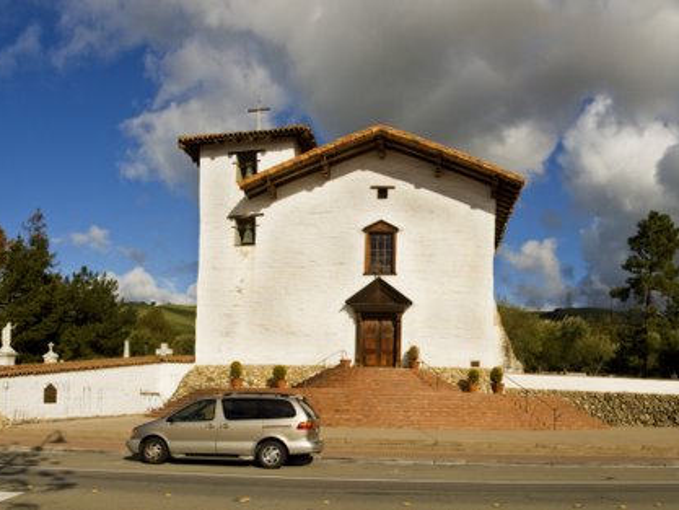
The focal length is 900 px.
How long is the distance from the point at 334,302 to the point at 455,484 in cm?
2090

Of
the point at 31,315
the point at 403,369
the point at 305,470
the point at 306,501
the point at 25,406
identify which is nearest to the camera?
the point at 306,501

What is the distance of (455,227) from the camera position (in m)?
36.2

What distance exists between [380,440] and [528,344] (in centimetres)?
4626

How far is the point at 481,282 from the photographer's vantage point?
35737 millimetres

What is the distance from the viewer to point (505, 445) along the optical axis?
893 inches

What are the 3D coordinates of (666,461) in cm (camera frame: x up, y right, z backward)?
(-486, 769, -2120)

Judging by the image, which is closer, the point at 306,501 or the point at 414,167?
the point at 306,501

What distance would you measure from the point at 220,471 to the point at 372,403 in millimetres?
12469

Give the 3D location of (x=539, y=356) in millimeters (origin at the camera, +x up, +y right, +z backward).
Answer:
(-7785, 15452, -69533)

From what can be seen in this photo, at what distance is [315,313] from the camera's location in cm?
3558

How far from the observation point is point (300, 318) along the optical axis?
35.6 metres

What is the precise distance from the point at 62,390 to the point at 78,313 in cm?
1743

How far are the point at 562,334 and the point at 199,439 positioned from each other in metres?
56.0

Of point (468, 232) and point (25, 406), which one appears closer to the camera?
point (25, 406)

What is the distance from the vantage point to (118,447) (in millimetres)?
21819

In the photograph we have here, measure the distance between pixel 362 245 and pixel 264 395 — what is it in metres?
18.7

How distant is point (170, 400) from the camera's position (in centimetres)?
3398

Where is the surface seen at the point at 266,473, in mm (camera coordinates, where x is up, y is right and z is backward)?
(-3936, -1325, -16187)

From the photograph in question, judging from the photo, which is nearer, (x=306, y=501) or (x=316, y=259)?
(x=306, y=501)

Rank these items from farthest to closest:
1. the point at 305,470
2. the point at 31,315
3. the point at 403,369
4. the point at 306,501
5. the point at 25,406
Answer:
the point at 31,315, the point at 403,369, the point at 25,406, the point at 305,470, the point at 306,501

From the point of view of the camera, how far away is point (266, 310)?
118ft

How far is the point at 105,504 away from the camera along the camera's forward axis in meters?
11.9
